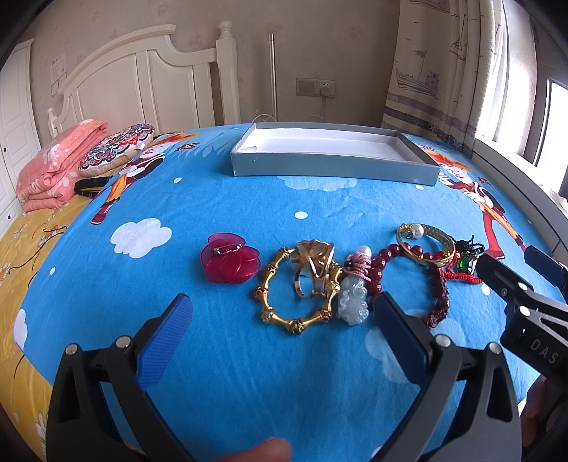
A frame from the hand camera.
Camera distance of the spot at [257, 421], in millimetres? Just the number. 88
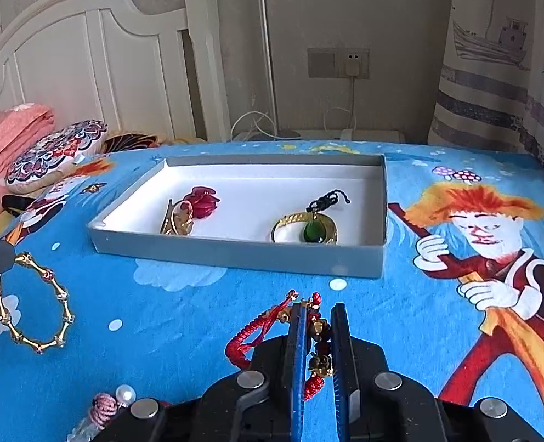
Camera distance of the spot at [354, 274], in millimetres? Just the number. 257
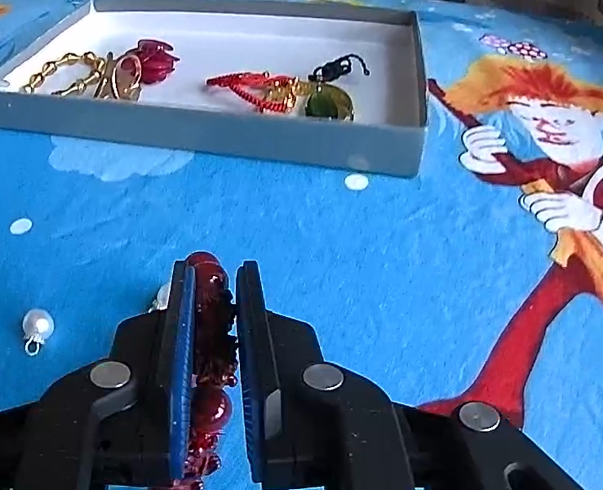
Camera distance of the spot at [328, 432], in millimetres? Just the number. 77
